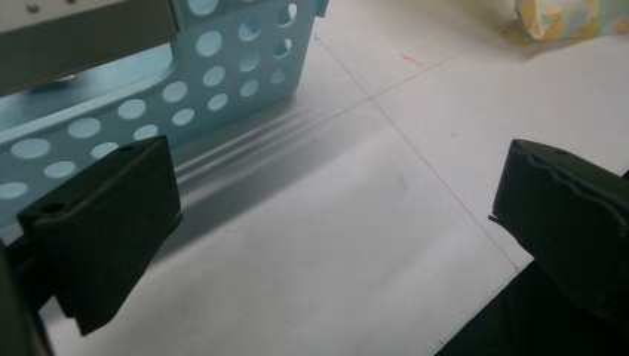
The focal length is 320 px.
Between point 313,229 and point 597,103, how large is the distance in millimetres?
199

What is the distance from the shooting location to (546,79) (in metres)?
0.201

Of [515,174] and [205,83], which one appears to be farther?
[205,83]

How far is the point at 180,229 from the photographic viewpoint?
130 mm

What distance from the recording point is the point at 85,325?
2.29 inches

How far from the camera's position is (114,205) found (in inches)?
2.42

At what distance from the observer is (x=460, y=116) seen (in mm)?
177

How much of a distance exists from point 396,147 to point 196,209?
0.099m

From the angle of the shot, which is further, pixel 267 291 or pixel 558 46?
pixel 558 46

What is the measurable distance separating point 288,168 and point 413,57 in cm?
10.8

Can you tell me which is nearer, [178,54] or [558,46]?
[178,54]

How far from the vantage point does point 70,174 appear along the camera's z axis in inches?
3.96

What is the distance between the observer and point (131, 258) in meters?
0.067

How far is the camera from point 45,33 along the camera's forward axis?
0.061 metres

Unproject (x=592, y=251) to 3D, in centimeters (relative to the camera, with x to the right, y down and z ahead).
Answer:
(5.4, 1.4, 6.2)

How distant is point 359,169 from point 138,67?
0.390 ft

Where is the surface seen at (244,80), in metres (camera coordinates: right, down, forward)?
(-0.029, -0.040, 0.131)
